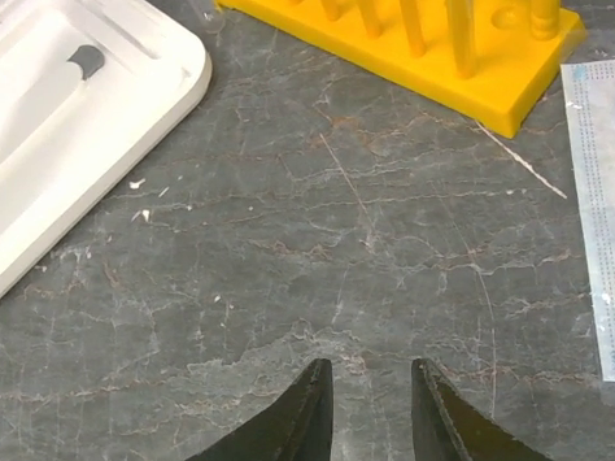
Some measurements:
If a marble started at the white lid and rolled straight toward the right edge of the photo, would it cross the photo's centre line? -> yes
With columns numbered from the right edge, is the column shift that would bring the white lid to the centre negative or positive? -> negative
